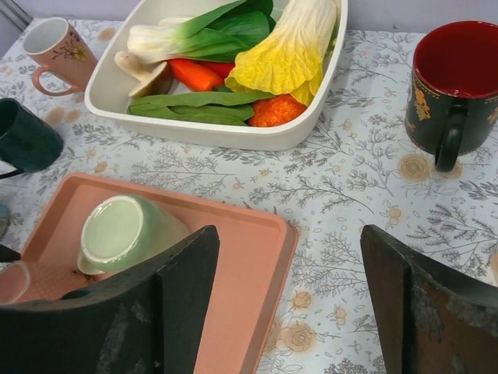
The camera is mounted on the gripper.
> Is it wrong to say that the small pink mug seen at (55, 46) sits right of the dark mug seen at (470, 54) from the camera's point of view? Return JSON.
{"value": "yes"}
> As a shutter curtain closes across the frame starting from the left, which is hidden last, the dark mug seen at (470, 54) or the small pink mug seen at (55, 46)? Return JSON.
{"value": "the dark mug"}
